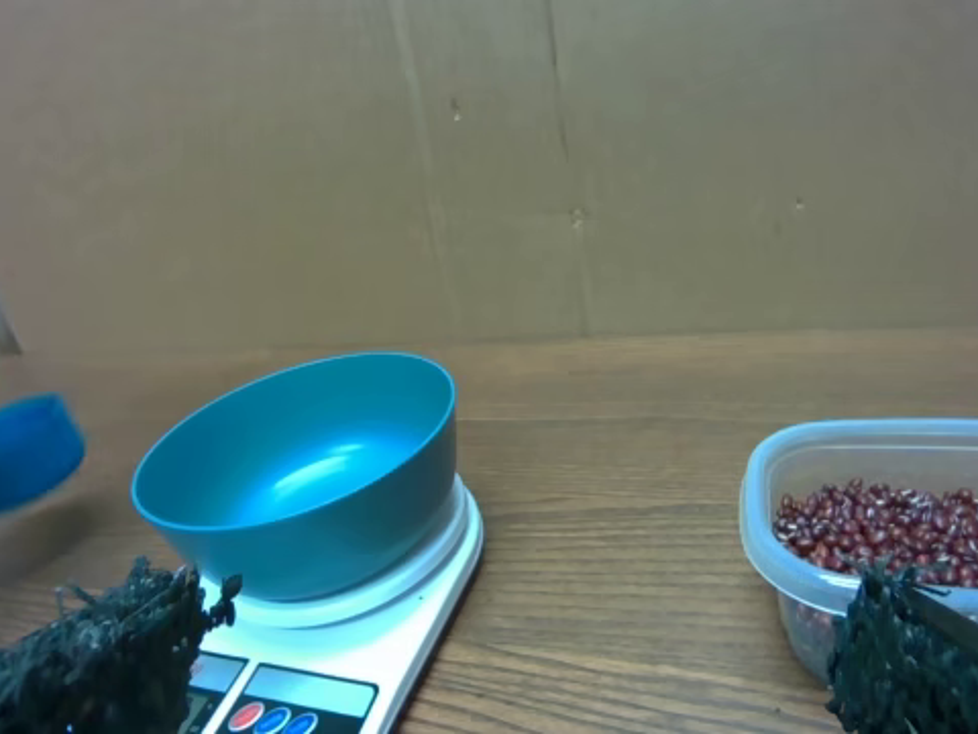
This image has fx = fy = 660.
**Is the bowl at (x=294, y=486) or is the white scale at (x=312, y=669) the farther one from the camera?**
the bowl

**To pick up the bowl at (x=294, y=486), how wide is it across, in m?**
approximately 0.137 m

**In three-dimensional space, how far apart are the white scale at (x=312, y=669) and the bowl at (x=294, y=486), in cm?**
approximately 13.2 cm

